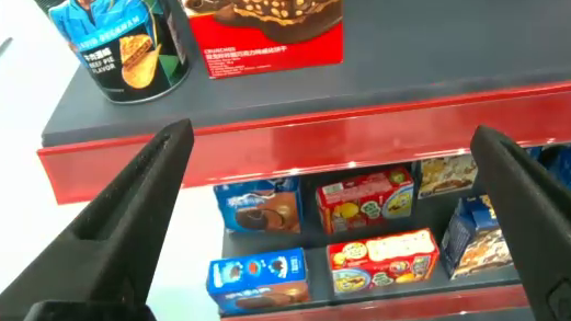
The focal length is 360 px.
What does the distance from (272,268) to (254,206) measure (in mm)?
119

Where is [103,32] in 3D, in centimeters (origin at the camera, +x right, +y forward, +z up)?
(-10.8, 21.6, 7.6)

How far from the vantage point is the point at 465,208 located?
0.442 meters

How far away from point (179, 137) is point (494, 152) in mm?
100

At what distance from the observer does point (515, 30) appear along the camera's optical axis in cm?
24.5

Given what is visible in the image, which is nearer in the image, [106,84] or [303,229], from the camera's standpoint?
[106,84]

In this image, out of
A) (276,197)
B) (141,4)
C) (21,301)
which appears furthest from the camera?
(276,197)

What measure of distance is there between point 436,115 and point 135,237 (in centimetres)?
19.1

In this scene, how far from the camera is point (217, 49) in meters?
0.239

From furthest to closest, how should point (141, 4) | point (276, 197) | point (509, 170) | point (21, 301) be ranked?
point (276, 197) > point (141, 4) > point (509, 170) > point (21, 301)

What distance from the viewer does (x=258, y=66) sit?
9.78 inches

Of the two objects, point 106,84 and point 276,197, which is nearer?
point 106,84

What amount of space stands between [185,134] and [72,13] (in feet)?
0.470

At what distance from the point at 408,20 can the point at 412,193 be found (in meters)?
0.348

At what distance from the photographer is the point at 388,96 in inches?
8.80

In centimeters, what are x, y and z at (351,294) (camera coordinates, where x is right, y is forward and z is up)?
(9.8, 53.0, -19.9)

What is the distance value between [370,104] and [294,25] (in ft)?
0.229

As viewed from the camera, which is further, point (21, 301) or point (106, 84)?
point (106, 84)

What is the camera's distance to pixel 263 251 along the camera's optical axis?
601mm

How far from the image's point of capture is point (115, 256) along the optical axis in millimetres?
79

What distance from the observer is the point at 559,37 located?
232mm

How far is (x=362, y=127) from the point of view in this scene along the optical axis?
0.737 ft

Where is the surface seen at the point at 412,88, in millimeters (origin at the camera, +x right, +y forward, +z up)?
(80, 221, 45)
